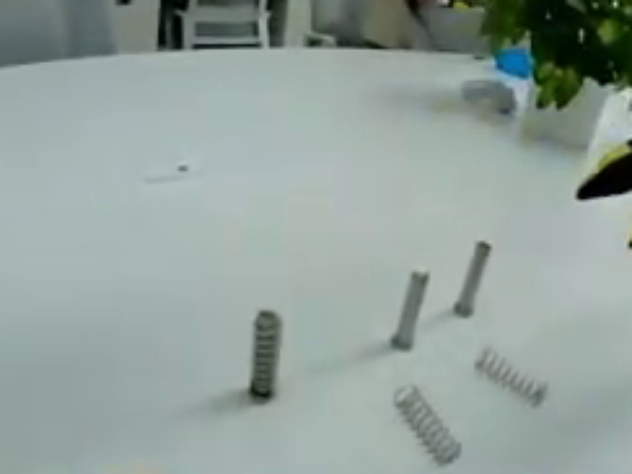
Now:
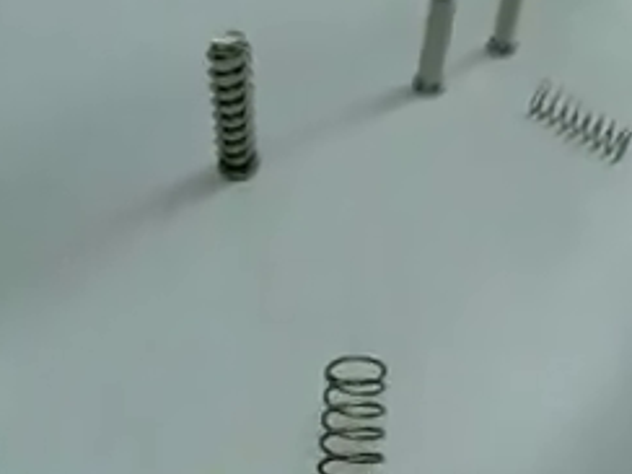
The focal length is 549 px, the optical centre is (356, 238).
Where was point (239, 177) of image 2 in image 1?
[262, 401]
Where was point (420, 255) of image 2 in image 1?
[379, 470]
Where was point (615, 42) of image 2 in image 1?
[562, 300]
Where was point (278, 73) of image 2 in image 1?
[294, 320]
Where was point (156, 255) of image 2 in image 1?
[203, 447]
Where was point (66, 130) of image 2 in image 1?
[134, 337]
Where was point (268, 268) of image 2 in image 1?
[277, 467]
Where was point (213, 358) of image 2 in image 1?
out of view
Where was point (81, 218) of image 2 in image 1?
[149, 411]
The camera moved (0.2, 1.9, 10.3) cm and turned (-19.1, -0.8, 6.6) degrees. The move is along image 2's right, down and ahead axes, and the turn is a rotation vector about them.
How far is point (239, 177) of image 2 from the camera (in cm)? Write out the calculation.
Match in image 1: (262, 401)
Lens distortion: too large to triangulate
Estimated depth ≈ 21.0 cm
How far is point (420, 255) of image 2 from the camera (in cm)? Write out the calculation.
Match in image 1: (379, 470)
Lens distortion: too large to triangulate
Estimated depth ≈ 19.1 cm
